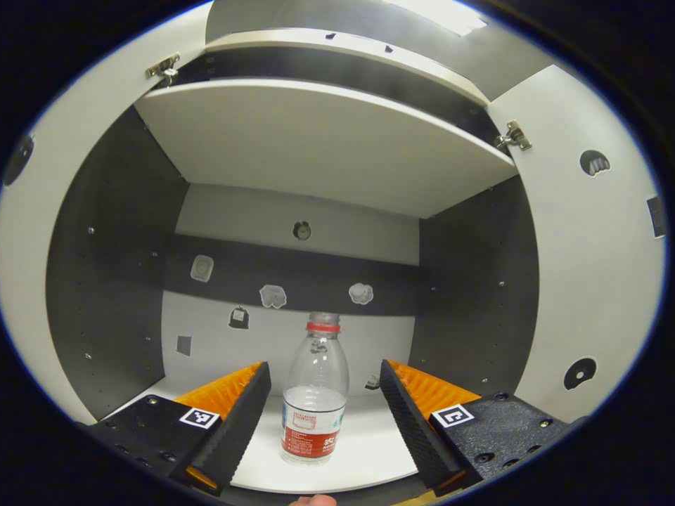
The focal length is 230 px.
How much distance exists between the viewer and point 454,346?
0.298 meters

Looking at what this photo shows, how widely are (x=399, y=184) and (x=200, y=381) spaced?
0.528 metres

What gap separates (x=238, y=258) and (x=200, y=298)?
0.344 feet

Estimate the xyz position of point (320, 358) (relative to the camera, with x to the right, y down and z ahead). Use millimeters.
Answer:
(-14, 103, 173)

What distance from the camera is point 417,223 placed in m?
0.457

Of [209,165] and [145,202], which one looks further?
[209,165]

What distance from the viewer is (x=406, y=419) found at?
78mm

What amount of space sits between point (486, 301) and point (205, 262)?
0.444m

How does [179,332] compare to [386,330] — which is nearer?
[179,332]

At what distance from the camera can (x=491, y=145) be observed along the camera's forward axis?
24.7 cm

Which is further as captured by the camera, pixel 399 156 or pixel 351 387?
pixel 351 387

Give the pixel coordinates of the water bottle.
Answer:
(316, 393)

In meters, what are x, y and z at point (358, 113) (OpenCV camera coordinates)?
(0.023, -0.162, 0.188)

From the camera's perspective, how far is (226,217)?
1.175 feet

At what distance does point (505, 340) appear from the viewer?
0.677 ft

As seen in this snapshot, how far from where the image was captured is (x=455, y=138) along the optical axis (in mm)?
198

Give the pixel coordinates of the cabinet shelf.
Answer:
(370, 457)

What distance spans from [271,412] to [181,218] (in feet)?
1.386

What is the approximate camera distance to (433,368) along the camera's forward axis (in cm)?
32.7
